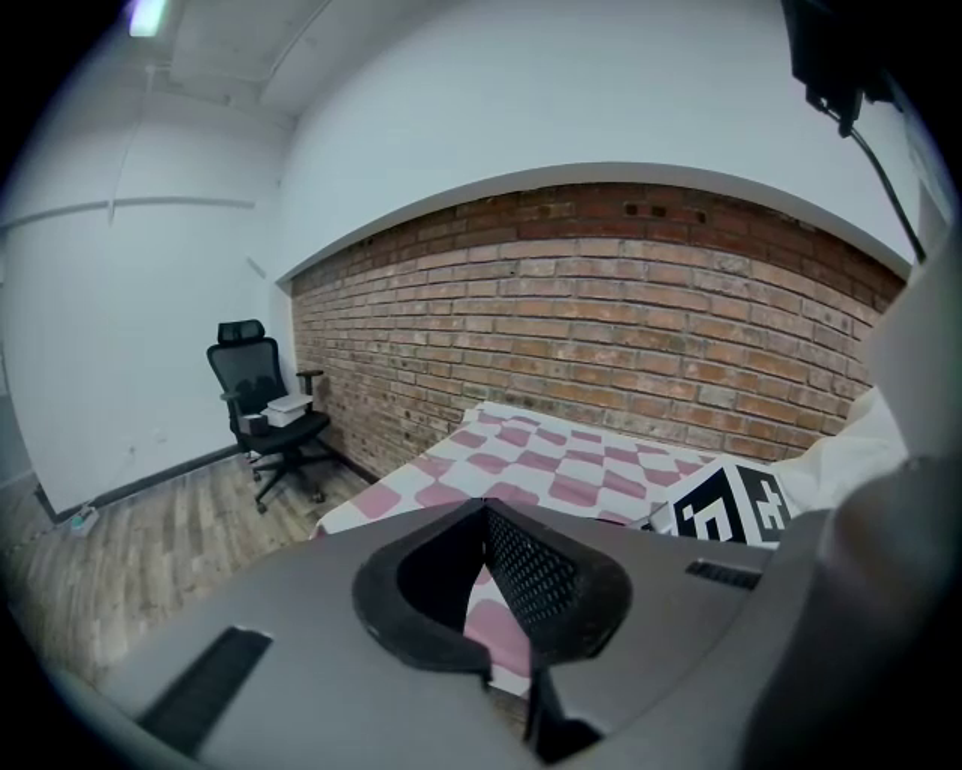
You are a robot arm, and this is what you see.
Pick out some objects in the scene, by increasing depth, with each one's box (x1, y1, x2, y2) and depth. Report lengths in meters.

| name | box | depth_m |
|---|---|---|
| pink checkered tablecloth | [316, 402, 714, 695] | 0.492 |
| white box | [262, 406, 307, 427] | 1.134 |
| white box | [268, 394, 313, 414] | 1.263 |

